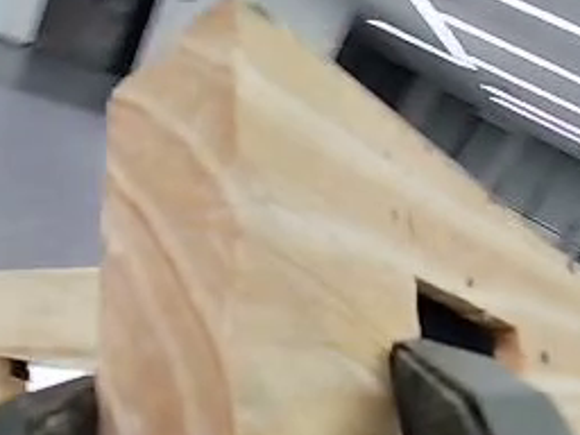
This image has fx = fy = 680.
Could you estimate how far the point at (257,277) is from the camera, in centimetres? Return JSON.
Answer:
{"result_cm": 8.3}
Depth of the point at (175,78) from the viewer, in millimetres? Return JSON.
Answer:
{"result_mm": 99}
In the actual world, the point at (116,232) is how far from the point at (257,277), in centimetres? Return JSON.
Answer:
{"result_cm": 2.3}
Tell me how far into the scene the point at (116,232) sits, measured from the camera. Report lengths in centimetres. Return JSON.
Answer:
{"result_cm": 9.4}
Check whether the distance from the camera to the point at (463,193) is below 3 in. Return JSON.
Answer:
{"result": false}
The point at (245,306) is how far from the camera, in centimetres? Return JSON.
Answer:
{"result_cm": 8.0}
